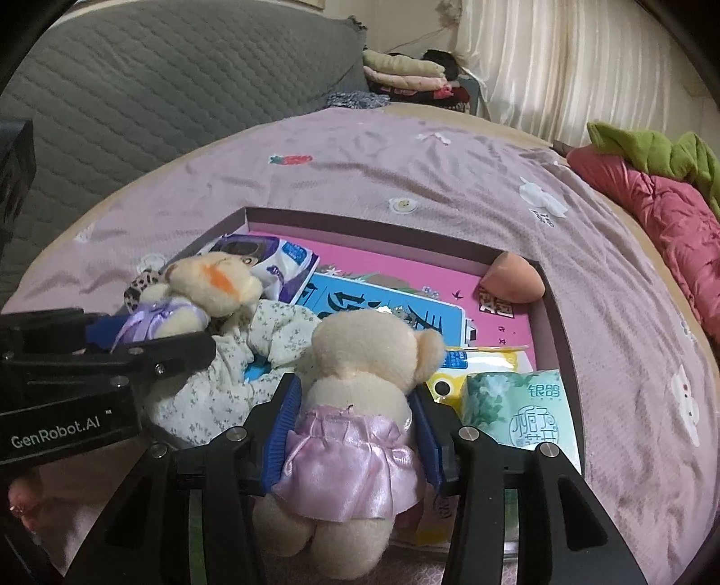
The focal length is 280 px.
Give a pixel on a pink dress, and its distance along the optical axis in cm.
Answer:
(351, 469), 7.2 cm

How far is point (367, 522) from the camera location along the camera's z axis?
65mm

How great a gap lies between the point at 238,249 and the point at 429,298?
15.1 centimetres

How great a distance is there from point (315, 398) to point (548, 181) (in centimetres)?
60.5

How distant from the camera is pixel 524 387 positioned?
0.103 meters

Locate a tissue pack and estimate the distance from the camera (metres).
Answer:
(527, 405), 0.096 metres

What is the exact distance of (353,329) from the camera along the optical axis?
0.108 m

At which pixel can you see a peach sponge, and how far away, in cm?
[513, 284], 19.0 cm

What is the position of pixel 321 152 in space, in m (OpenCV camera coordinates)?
(-0.059, -0.277, 0.438)

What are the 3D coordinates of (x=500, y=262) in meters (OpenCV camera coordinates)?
(0.116, -0.036, 0.198)

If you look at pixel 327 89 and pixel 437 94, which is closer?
pixel 327 89

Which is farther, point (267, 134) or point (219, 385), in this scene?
point (267, 134)

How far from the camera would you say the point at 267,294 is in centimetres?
17.3

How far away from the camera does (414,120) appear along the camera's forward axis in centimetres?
68.7

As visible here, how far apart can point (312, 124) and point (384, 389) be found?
0.699 metres

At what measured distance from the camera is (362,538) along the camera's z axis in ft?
0.201

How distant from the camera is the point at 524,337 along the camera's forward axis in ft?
0.594

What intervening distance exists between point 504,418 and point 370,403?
0.184 ft

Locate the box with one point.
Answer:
(369,223)

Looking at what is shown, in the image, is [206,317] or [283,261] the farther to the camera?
[283,261]

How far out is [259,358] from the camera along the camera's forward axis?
14.7cm

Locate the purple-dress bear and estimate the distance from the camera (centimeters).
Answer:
(212, 284), 13.0 centimeters
